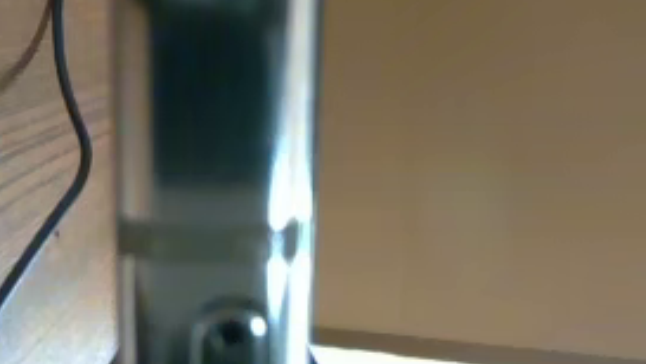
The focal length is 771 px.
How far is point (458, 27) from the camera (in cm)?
92.3
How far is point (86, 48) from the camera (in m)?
0.397
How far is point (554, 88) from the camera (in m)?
0.908
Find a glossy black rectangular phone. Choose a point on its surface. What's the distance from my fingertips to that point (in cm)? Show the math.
Where the fingertips would meet: pixel (223, 341), depth ≈ 9.5 cm
Glossy black rectangular phone: pixel (216, 71), depth ≈ 5.6 cm
Forward = object depth - fingertip depth = 5.6 - 9.5 = -3.9 cm
Right of the fingertips ≈ 0.0 cm
Down from the fingertips ≈ -3.4 cm
Distance = √(forward² + right² + down²) = √((-3.9)² + 0.0² + (-3.4)²) = 5.2 cm
